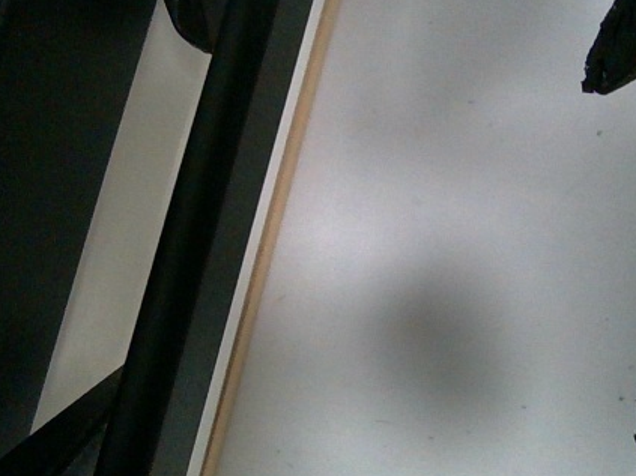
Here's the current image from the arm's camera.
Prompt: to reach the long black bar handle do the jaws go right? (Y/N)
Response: N

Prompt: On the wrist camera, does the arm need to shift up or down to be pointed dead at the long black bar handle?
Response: Up

